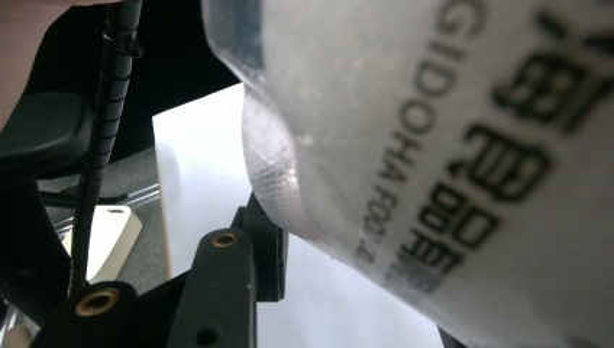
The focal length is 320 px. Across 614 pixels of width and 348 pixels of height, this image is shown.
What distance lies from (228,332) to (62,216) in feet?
4.635

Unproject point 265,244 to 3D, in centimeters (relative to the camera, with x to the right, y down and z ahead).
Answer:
(-1.1, 2.0, 8.9)

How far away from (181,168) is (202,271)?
252 millimetres

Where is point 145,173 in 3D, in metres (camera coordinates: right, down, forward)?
(-0.665, -0.001, 1.297)

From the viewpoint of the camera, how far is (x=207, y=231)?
0.249m

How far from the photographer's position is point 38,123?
0.220 meters

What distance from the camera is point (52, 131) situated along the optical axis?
215mm

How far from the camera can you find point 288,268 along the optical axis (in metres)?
0.216

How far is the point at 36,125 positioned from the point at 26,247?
123 millimetres

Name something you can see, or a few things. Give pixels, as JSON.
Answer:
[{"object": "pouch", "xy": [449, 145]}]

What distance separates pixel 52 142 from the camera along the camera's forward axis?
0.683ft

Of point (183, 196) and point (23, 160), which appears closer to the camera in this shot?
point (23, 160)

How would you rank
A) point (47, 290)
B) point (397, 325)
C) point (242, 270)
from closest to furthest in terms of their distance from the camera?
point (242, 270), point (397, 325), point (47, 290)

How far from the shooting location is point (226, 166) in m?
0.292

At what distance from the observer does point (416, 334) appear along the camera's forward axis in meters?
0.176

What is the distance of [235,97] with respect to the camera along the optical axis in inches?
14.11

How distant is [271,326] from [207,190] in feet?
0.434

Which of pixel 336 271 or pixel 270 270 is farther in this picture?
pixel 336 271
